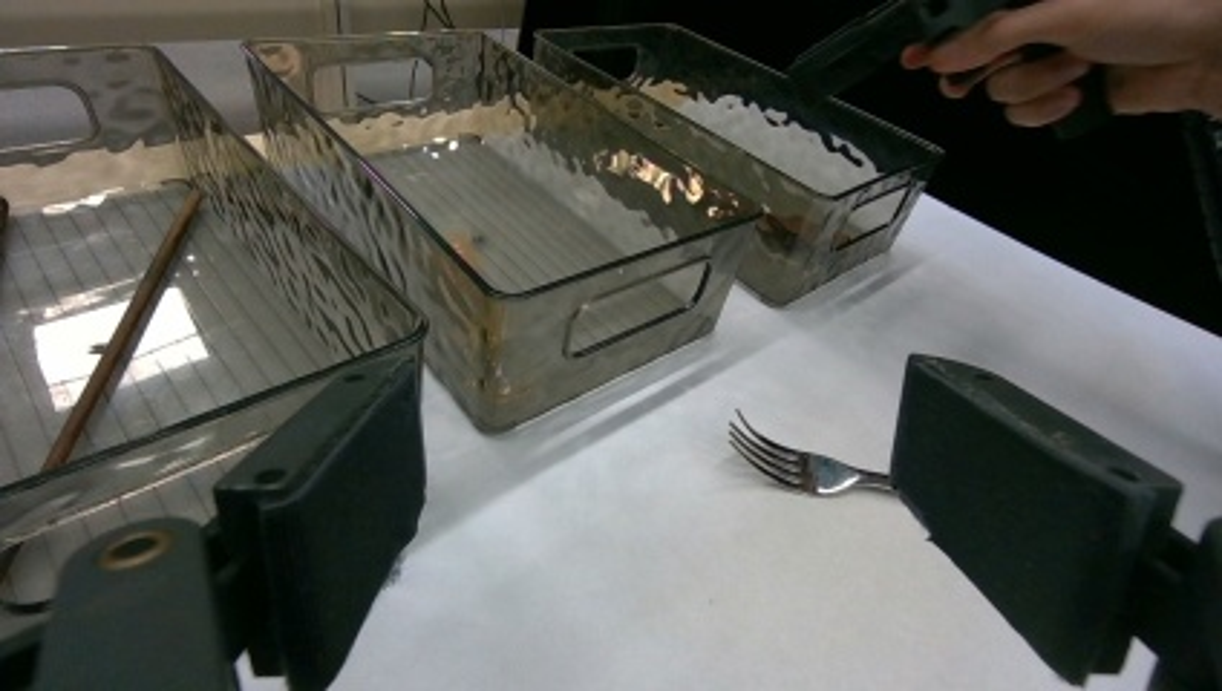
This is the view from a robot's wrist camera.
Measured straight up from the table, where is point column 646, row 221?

1.2 in

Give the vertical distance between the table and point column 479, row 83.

1.6 in

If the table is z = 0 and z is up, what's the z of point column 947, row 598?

0.0 in

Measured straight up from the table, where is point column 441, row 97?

1.2 in

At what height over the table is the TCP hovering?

5.2 in

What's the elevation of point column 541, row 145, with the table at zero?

1.2 in

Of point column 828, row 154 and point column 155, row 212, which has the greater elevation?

point column 828, row 154

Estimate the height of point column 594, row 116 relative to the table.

2.7 in

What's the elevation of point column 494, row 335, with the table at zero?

2.2 in

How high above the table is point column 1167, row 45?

6.9 in

